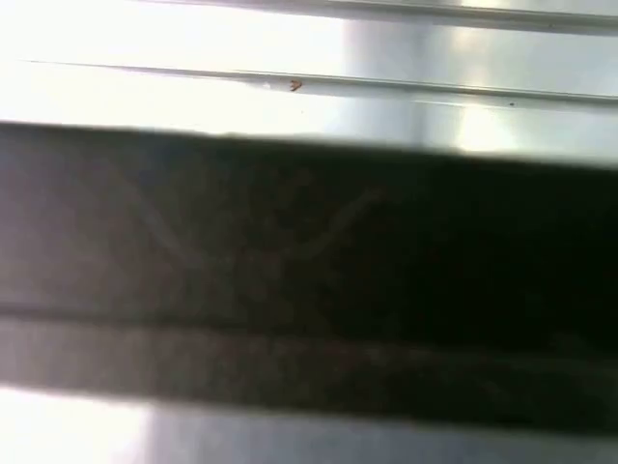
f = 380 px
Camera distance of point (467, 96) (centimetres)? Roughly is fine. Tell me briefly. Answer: Looks like 20 cm.
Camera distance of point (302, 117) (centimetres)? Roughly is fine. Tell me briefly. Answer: Looks like 20 cm.
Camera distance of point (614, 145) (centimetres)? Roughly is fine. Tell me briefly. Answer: Looks like 19 cm.
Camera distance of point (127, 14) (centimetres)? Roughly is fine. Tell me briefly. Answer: Looks like 19 cm.
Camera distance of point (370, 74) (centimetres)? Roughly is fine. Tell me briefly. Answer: Looks like 19 cm.
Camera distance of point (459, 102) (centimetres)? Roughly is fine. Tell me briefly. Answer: Looks like 20 cm.
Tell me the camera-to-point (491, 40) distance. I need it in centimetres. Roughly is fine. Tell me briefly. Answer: I'd estimate 19 cm.
